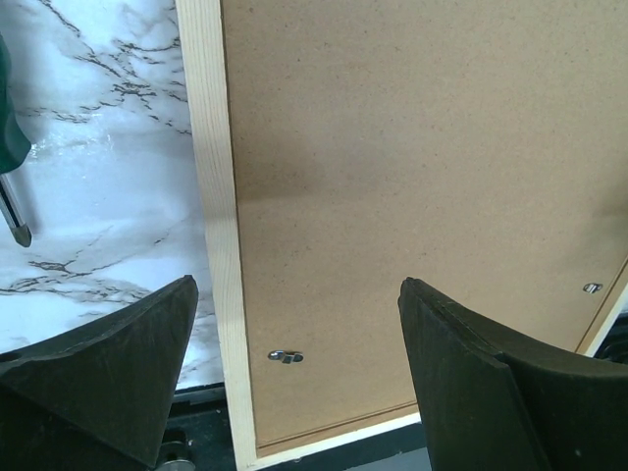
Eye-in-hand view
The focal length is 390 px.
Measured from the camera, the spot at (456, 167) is 0.211 meters away.
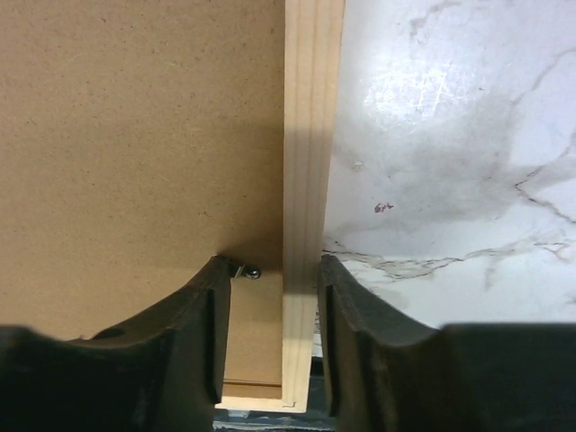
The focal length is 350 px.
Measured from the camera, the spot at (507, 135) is 0.123 meters away.
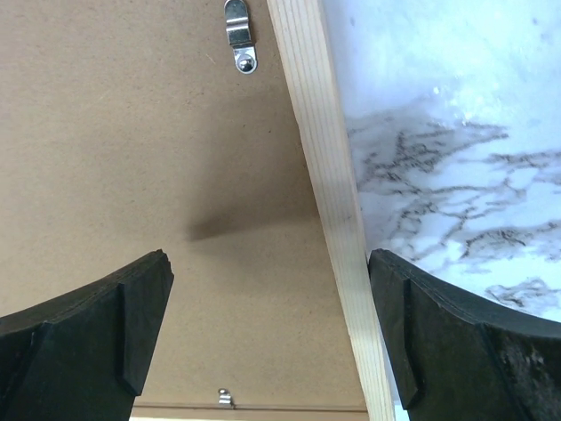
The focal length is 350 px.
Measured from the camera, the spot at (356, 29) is 0.120 meters away.
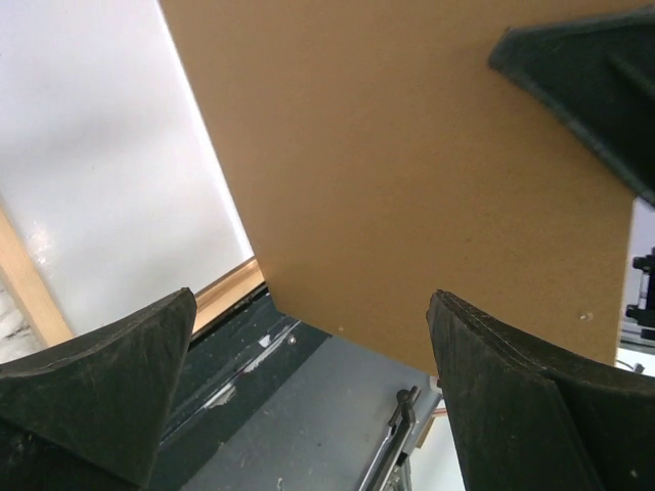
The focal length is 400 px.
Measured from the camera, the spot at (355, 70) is 0.204 meters away.
